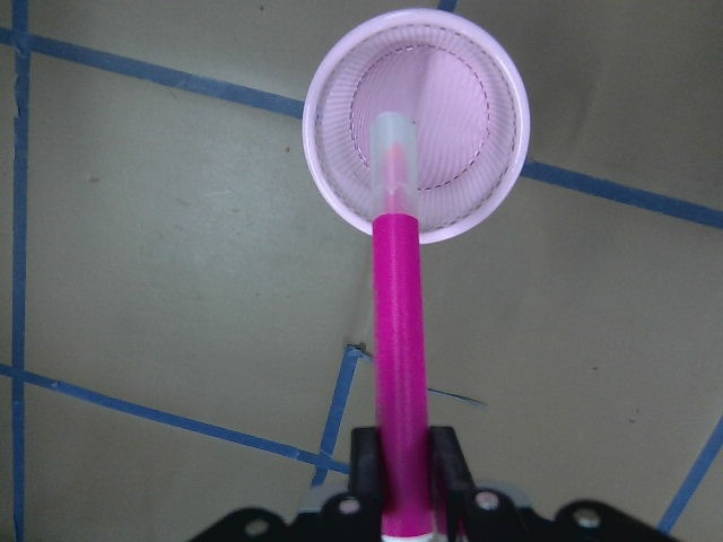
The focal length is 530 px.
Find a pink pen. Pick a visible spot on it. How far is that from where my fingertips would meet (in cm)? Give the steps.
Where the fingertips would meet: pixel (402, 460), depth ≈ 16.0 cm
Pink pen: pixel (395, 226), depth ≈ 16.6 cm
Forward = object depth - fingertip depth = 16.6 - 16.0 = 0.6 cm
Right of the fingertips ≈ -0.2 cm
Down from the fingertips ≈ -7.2 cm
Distance = √(forward² + right² + down²) = √(0.6² + (-0.2)² + (-7.2)²) = 7.2 cm
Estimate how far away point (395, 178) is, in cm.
17.2
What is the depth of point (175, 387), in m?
0.380
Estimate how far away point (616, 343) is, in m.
0.329
